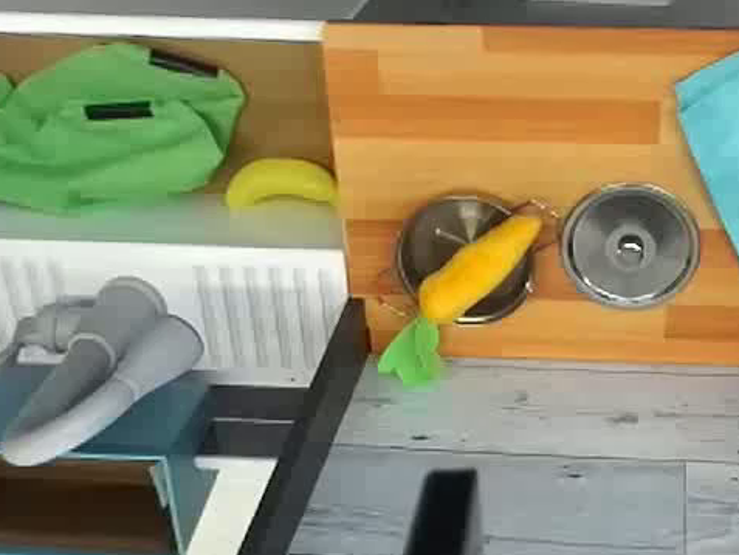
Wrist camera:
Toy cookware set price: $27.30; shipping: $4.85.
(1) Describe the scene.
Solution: This looks like a toy kitchen seen from above, with a wood-look counter holding a metal pot, a lid and part of a blue cloth. A plush carrot lies across the pot, and a green cloth and a banana are on the left. Below them are a grey faucet and a ridged white surface.
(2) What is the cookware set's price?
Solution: $27.30
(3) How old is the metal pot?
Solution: Can't tell from the photo.
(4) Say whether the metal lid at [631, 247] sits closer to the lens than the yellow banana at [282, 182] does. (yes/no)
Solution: yes
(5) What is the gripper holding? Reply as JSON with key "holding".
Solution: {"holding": null}
